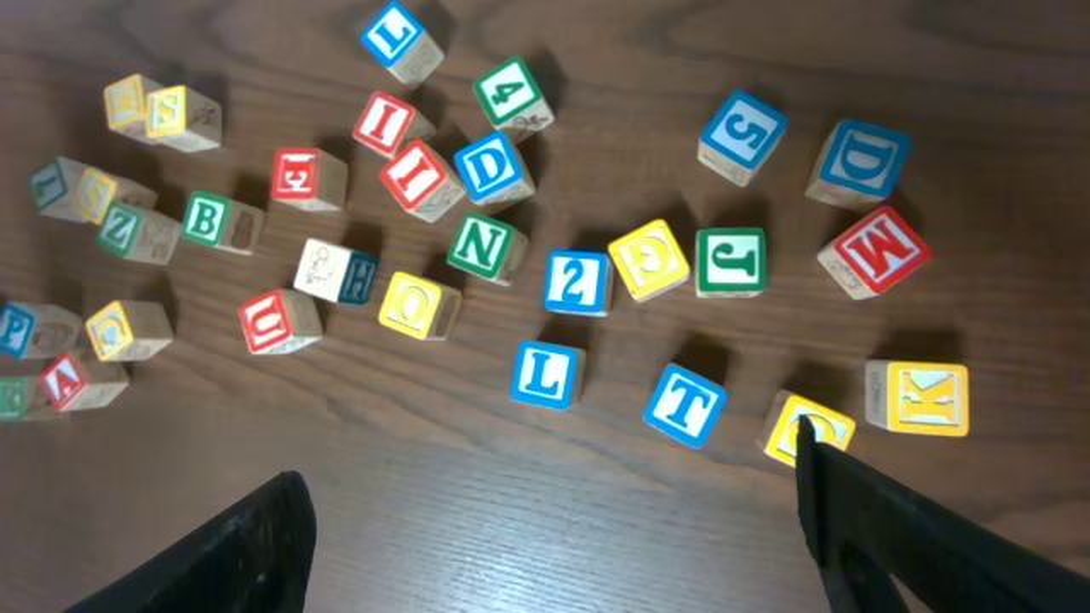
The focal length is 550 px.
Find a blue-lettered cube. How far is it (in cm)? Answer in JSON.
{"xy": [743, 133], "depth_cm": 25.9}
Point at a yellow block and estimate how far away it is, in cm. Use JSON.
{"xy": [649, 256], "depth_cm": 26.6}
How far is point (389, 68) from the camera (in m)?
0.310
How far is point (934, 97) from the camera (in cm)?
26.9
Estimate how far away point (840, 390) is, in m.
0.269
